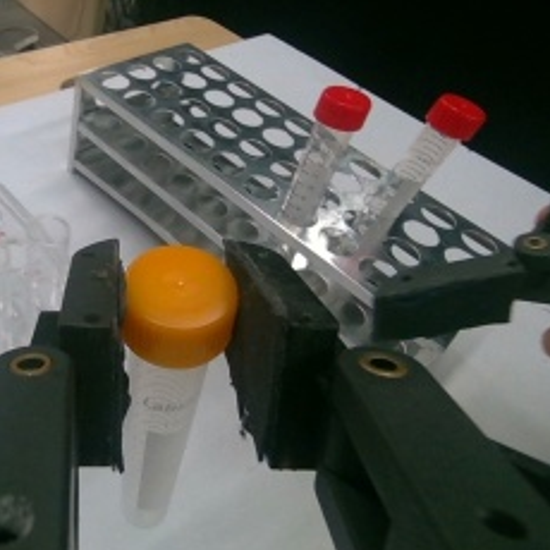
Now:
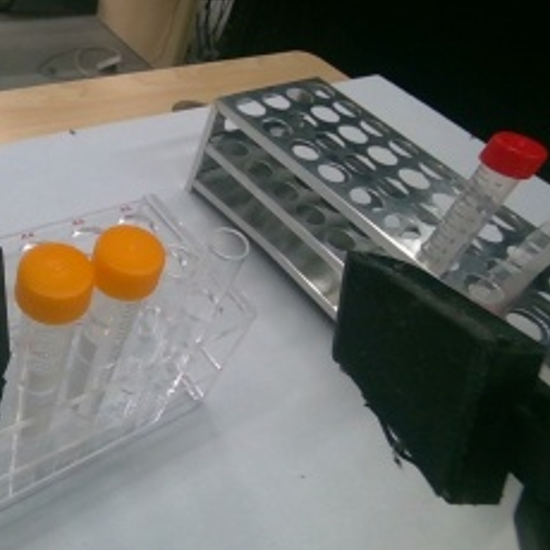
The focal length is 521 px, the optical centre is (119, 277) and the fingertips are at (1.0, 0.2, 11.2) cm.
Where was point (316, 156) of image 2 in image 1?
[180, 125]
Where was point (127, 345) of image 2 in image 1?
out of view
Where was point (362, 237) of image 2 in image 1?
[230, 203]
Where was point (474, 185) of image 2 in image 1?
[314, 141]
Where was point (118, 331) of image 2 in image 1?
out of view
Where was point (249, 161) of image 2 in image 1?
[124, 136]
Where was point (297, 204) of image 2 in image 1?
[173, 175]
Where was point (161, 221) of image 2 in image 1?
[10, 211]
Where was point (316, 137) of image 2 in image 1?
[181, 105]
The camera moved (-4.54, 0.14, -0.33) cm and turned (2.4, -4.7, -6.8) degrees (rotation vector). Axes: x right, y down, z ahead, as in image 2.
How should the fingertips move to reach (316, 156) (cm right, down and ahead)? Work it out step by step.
In image 1: (180, 125)
Lens distortion: small
Without the rotation = (180, 125) rotated by (-2.4, 4.7, 6.8) degrees = (239, 157)
Disparity in x = 239 - 316 = -77 px
Pixels from centre = 239 - 119 = 120 px
Depth = (focal length * move right - pixels from centre * move ahead) / disparity = (521 * (-4.54) - 120 * (-0.33)) / (-77) = (-2365.34 - (-39.6)) / (-77) = -2325.74 / (-77) = 30.2 cm
Right of the camera: about 11.6 cm
Down from the camera: about -7.1 cm
Offset = (right, down, depth) - fingertips = (11.6, -7.1, 30.2) - (1.0, 0.2, 11.2) = (10.6, -7.3, 19.0) cm
Would the fingertips close on that exact spot? no
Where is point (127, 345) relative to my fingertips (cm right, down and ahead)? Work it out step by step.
In image 1: out of view, so can't triangulate
Depth by eye: about 19.0 cm
Right of the camera = (x - centre x) * depth / focal length = (127 - 119) * 19.0 / 521 = 0.3 cm
Down from the camera = (y - centre y) * depth / focal length = (345 - 277) * 19.0 / 521 = 2.5 cm
Offset = (right, down, depth) - fingertips = (0.3, 2.5, 19.0) - (1.0, 0.2, 11.2) = (-0.7, 2.3, 7.8) cm
Would the fingertips close on that exact spot? no
